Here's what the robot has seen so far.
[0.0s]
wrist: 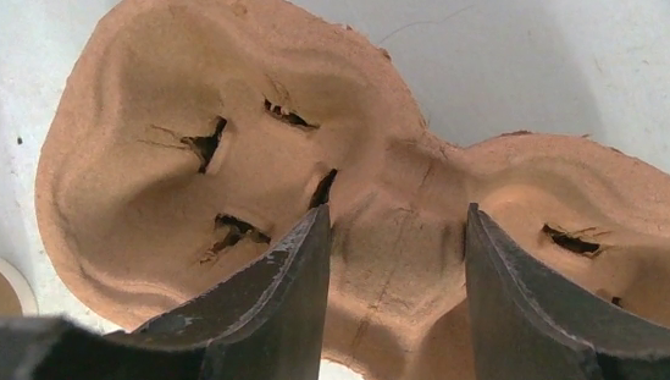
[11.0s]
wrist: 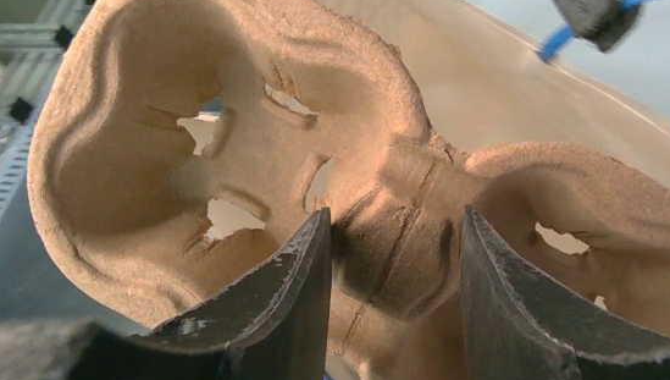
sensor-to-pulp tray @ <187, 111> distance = 7 in.
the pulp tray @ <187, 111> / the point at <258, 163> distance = 1 in.
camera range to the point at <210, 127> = 7 in.
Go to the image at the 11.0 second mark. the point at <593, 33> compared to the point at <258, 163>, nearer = The point at <593, 33>.
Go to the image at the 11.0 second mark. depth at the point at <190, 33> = 6 in.
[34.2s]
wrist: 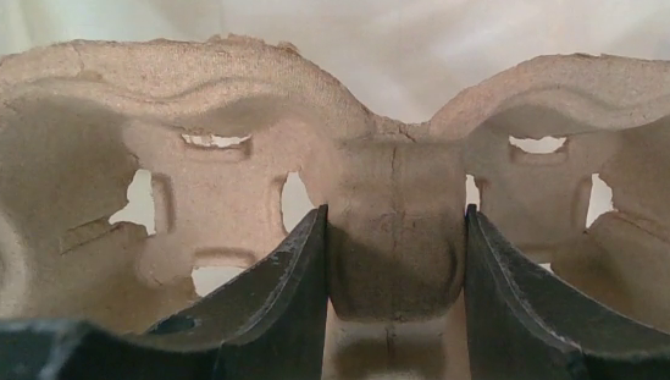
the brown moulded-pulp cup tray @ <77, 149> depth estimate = 6 in.
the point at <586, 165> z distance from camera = 6 in.
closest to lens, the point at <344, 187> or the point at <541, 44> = The point at <344, 187>.
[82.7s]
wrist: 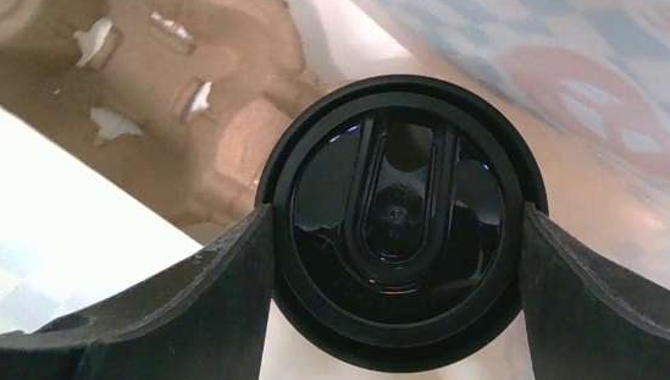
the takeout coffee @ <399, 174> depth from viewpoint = 6 in.
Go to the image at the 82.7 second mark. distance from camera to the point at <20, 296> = 9 in.
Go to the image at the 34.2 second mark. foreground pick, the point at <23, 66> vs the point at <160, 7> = The point at <23, 66>.
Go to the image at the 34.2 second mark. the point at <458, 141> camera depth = 5 in.
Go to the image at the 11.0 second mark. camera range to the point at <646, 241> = 5 in.
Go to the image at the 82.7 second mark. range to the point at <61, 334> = 3 in.
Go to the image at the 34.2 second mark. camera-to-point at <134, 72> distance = 5 in.
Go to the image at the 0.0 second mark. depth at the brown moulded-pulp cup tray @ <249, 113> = 8 in.
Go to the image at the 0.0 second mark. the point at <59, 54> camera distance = 10 in.
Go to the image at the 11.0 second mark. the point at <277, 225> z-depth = 7 in.
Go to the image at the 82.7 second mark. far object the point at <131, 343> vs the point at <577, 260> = The point at <577, 260>.
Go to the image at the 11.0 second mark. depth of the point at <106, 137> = 6 in.
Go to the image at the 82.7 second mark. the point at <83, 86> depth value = 9 in.
